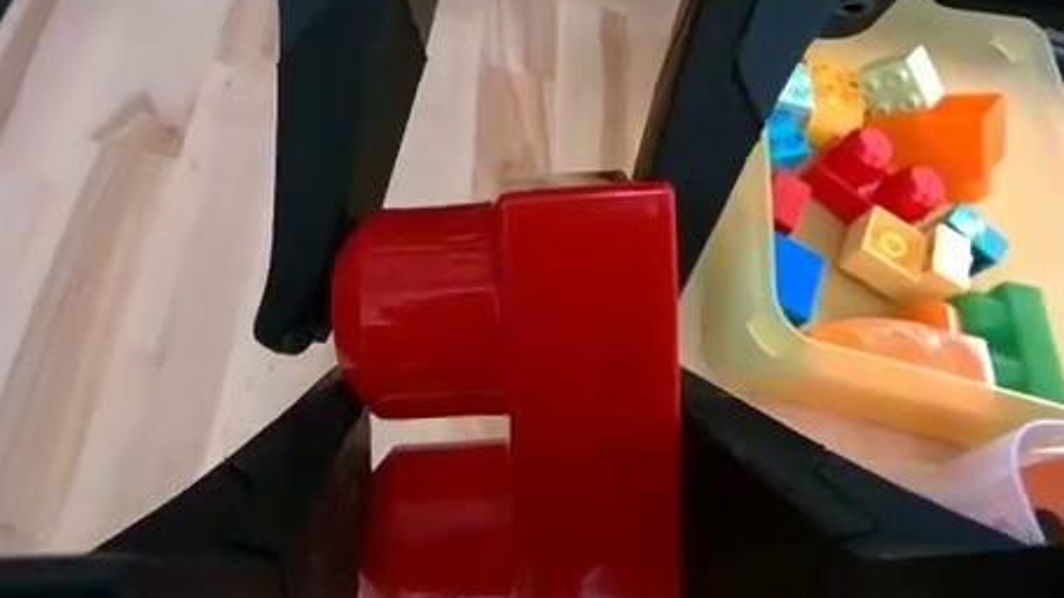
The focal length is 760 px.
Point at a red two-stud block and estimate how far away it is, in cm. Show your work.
Position in the image: (850, 169)
Opposite edges: (830, 147), (873, 190)
Apparent size = √((873 − 830)² + (190 − 147)²) = 61 px
True size ≈ 3.2 cm
Distance from the camera = focal length × true size ÷ apparent size = 760 × 3.2 ÷ 61 = 39.9 cm
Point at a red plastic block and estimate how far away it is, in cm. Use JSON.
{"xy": [522, 538], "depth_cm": 8.6}
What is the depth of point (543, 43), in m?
0.434
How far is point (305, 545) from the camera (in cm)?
6.8
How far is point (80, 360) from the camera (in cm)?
29.2
